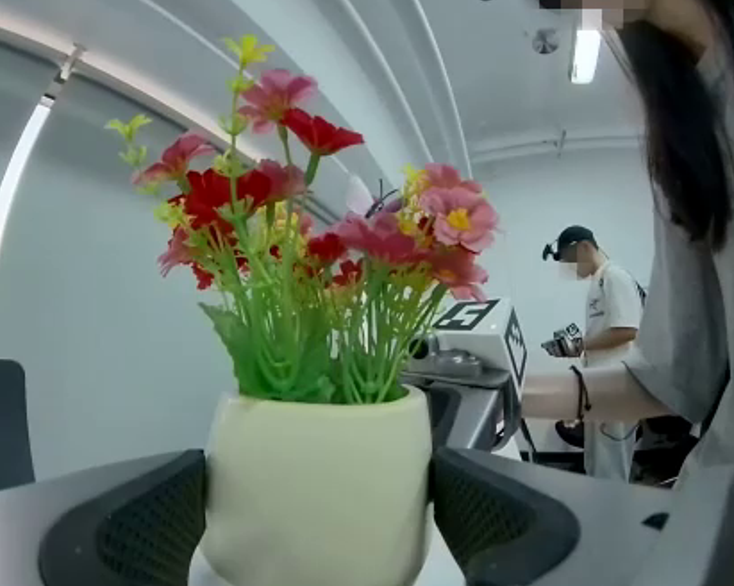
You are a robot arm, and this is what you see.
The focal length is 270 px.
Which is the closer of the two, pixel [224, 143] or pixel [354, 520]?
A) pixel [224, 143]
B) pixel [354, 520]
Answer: B
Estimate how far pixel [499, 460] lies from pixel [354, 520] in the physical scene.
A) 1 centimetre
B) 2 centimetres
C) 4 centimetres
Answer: C
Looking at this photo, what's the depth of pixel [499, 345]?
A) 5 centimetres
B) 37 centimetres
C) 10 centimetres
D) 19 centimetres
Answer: D
